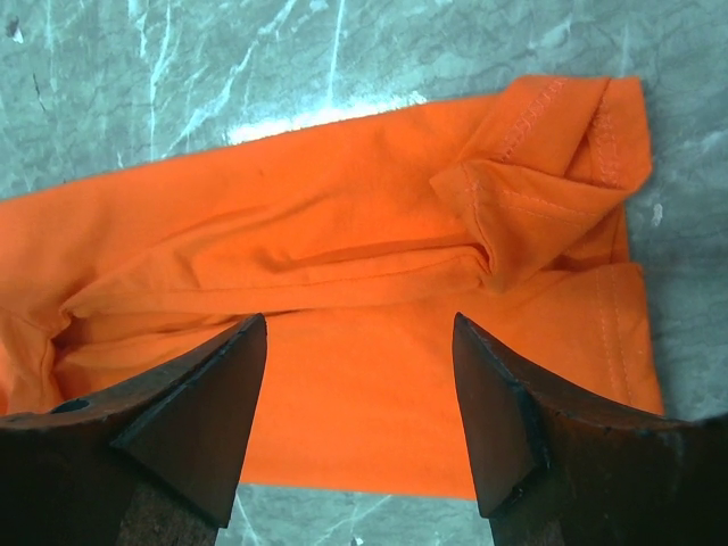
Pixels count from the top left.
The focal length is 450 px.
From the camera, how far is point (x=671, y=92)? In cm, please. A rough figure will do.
17 cm or so.
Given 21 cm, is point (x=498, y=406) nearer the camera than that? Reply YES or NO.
YES
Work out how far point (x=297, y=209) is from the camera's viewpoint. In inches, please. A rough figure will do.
Depth: 9 in.
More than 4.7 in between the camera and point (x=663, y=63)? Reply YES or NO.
YES
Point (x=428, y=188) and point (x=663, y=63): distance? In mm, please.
~102 mm
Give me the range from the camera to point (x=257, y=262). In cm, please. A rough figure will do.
About 24 cm.
